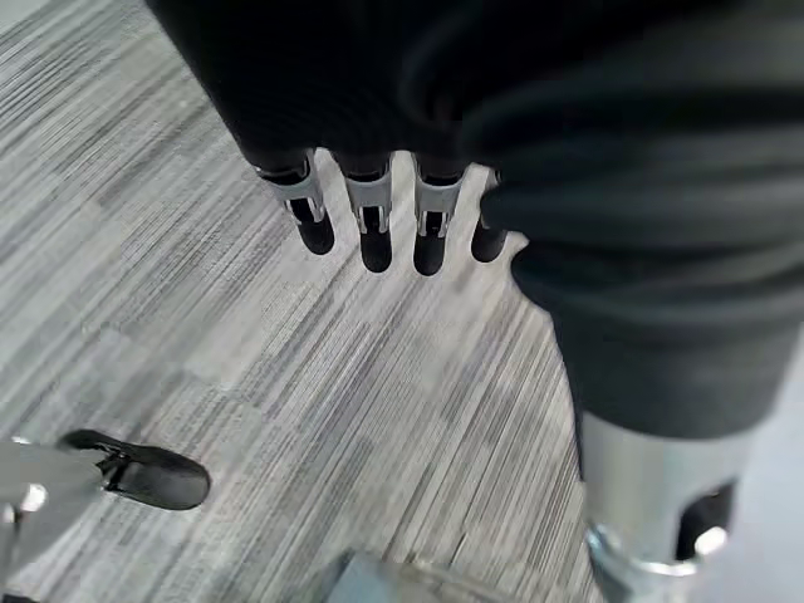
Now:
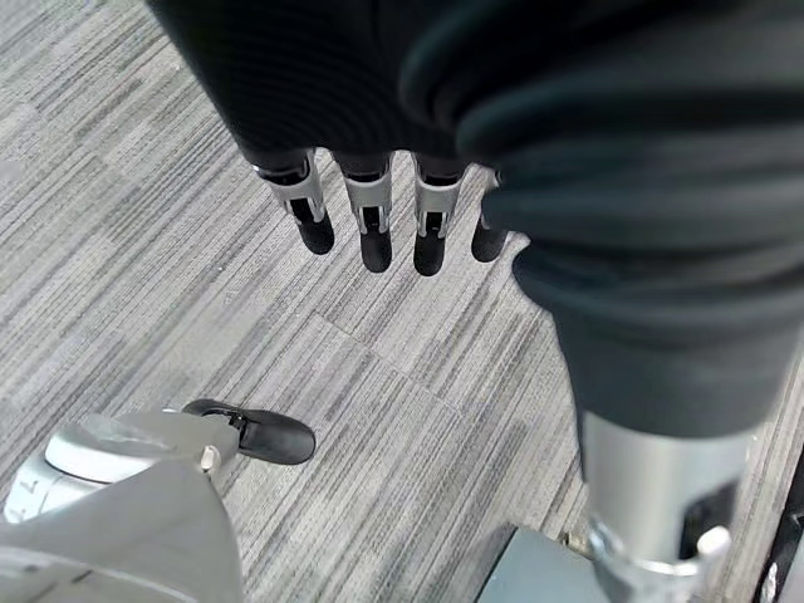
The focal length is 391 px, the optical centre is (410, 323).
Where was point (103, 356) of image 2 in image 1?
out of view
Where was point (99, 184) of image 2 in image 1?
out of view
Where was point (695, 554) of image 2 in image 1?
on the gripper
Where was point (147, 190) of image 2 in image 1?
out of view
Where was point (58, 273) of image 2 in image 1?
out of view
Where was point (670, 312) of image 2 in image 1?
on the gripper
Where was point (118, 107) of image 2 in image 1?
out of view
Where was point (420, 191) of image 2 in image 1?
on the gripper
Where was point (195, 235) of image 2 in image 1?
out of view
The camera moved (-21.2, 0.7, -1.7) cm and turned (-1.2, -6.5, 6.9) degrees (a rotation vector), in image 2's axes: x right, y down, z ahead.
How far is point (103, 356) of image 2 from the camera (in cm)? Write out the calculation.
Same point in image 1: out of view, so can't triangulate
Estimated depth ≈ 52.7 cm
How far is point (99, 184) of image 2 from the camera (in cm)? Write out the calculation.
Same point in image 1: out of view, so can't triangulate
Estimated depth ≈ 56.0 cm
